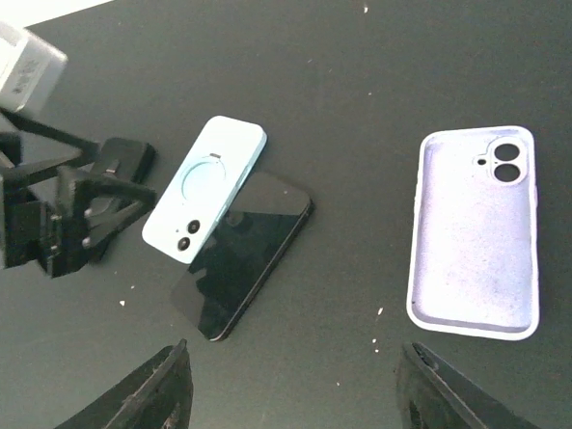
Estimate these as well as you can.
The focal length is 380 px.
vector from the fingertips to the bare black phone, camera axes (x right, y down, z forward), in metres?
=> -0.013, -0.052, 0.236
